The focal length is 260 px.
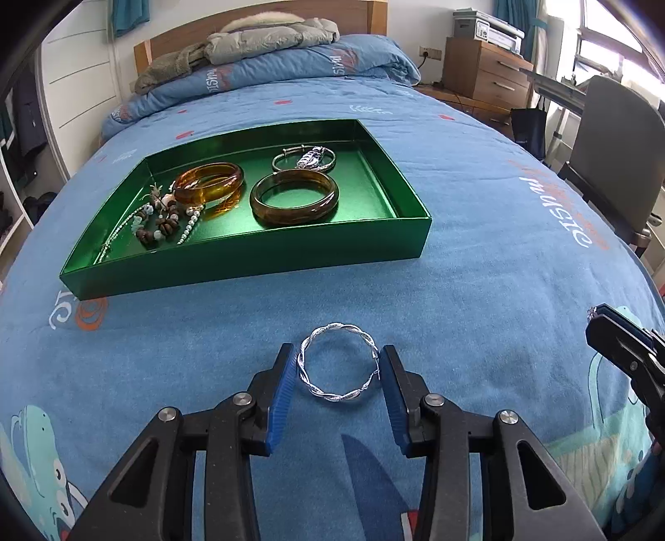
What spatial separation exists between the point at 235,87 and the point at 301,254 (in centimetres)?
110.9

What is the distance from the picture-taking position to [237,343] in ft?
0.429

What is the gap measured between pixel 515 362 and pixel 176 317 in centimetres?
21.3

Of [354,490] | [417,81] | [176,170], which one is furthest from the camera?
[417,81]

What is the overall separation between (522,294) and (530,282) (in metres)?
0.019

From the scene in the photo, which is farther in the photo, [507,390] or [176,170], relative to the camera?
[176,170]

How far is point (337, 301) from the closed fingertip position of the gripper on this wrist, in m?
0.030

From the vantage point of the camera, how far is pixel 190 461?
0.060 meters

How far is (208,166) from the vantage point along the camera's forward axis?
0.762ft

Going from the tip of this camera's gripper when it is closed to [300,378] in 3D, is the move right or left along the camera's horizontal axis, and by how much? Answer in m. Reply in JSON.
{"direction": "left", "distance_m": 0.018}

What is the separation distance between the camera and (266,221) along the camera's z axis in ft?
0.639

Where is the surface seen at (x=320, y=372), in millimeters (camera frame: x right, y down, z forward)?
(-9, 44, 122)

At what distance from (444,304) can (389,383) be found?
2.87 inches

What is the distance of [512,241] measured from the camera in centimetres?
18.8

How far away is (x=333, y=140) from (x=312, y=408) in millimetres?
305

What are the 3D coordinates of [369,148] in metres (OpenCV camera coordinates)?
(0.033, -0.144, 0.246)

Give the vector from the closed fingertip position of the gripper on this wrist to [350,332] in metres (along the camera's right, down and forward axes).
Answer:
(0.007, -0.008, 0.005)

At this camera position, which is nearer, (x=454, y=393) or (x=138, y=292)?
(x=454, y=393)

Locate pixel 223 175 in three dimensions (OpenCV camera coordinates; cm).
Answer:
(-12.1, -11.4, 23.4)

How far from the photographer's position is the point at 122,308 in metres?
0.141

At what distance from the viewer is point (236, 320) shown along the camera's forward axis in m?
0.139

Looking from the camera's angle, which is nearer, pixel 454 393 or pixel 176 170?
pixel 454 393

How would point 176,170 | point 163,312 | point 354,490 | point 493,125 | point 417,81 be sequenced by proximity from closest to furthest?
point 354,490 < point 163,312 < point 176,170 < point 417,81 < point 493,125

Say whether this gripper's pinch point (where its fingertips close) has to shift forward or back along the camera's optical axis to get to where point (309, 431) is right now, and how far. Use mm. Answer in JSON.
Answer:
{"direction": "back", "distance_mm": 26}

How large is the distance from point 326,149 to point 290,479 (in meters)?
0.302

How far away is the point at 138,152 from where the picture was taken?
0.375 m

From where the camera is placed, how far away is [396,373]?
0.094 m
